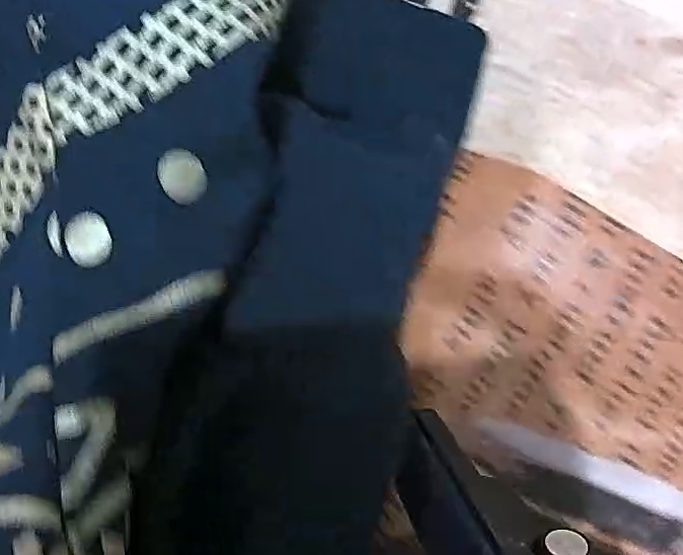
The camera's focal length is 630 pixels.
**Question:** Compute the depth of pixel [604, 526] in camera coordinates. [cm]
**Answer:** 13.5

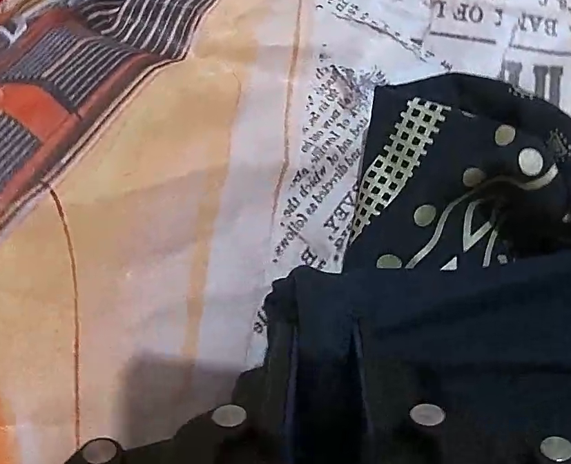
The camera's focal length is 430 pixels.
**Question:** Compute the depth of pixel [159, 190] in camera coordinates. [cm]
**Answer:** 13.5

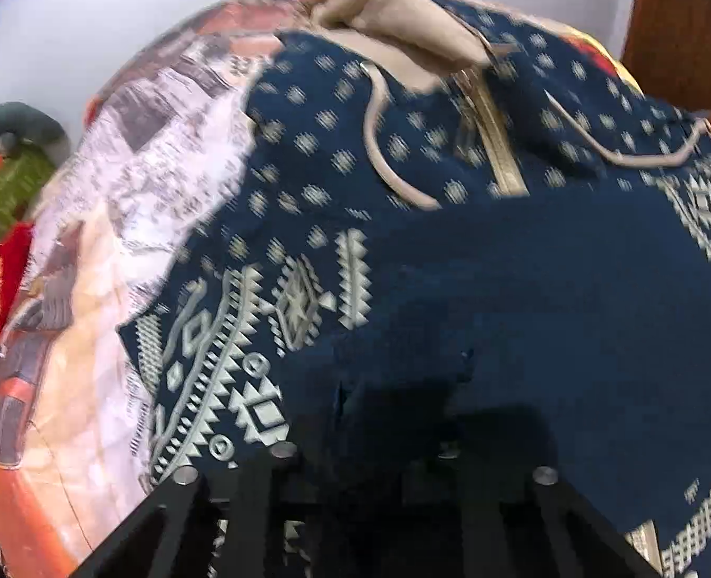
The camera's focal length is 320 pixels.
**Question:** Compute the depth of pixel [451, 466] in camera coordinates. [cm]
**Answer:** 7.5

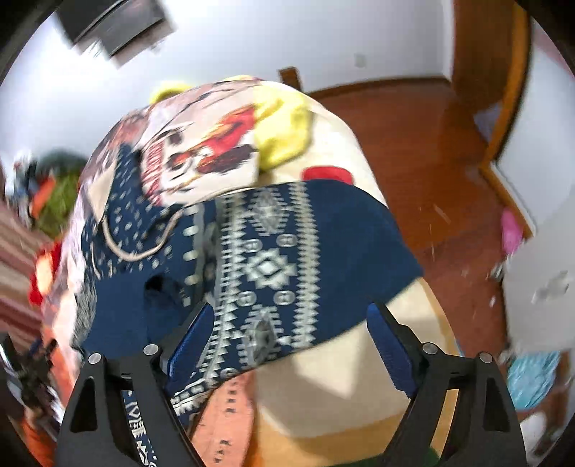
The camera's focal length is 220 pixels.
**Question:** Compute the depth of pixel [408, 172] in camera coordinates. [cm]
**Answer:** 91.5

